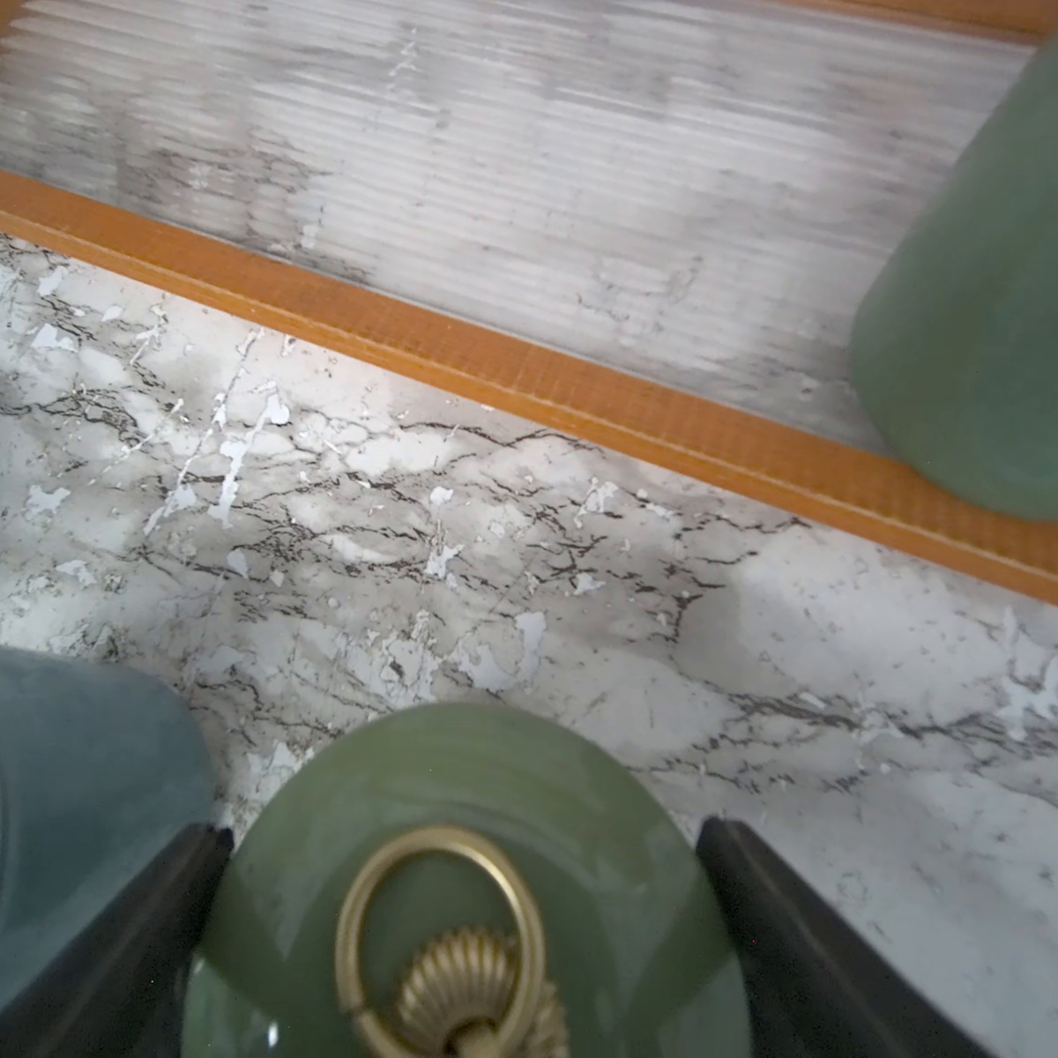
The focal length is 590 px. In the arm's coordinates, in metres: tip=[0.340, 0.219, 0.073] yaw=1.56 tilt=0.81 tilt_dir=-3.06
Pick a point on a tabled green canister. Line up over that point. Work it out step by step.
Tabled green canister: pixel (459, 778)
Where the gripper would land: (479, 867)
Gap right in the image ≈ -0.002 m
Gap up in the image ≈ 0.013 m
Image right, in the arm's axes = (cos(yaw), sin(yaw)) = (cos(1.56), sin(1.56)) = (0.011, 1.000)
Image up, in the arm's axes = (-sin(yaw), cos(yaw)) = (-1.000, 0.011)
Move = gap right * image right + gap up * image up = -0.002 * (0.011, 1.000) + 0.013 * (-1.000, 0.011) = (-0.013, -0.002) m
Target = tip + move = (0.340, 0.219) + (-0.013, -0.002) = (0.327, 0.217) m
Length of the move = sqrt((-0.013)^2 + (-0.002)^2) = 0.013 m
Lined up before moving (within 0.02 m)? 0.013 < 0.02, so yes
